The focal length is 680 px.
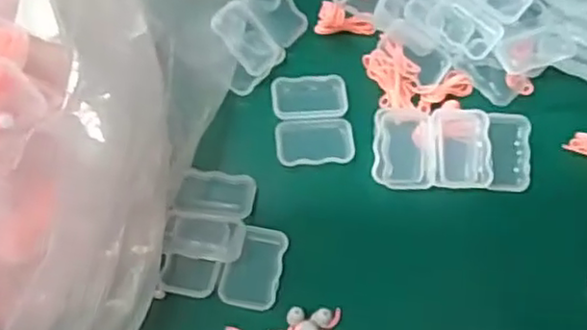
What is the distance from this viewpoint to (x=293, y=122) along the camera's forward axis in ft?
1.676

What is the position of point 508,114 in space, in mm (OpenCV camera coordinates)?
(159, -37, 497)

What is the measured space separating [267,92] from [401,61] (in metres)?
0.110

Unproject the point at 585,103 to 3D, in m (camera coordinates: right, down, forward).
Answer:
(0.230, -0.049, 0.524)

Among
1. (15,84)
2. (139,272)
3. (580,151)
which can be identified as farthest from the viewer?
(580,151)

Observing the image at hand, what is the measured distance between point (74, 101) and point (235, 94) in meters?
0.231

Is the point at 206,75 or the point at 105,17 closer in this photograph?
the point at 105,17

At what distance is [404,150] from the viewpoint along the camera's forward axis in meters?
0.498

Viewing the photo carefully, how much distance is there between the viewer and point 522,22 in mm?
545

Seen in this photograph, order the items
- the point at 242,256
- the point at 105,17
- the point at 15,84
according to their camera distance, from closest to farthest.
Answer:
1. the point at 105,17
2. the point at 15,84
3. the point at 242,256

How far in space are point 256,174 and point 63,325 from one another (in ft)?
0.612

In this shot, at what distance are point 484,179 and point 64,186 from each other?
0.293 m

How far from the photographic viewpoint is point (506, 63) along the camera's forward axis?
1.679 ft

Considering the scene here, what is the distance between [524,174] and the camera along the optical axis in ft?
1.614

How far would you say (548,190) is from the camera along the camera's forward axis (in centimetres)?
48.9

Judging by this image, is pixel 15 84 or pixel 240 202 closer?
pixel 15 84

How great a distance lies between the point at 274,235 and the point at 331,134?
93 mm

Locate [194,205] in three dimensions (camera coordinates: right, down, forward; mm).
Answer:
(-67, 28, 470)

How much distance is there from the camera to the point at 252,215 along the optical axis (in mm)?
470

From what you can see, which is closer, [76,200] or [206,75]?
[76,200]

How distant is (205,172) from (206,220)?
0.135ft

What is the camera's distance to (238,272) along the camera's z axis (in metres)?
0.447

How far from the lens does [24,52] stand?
0.383 metres
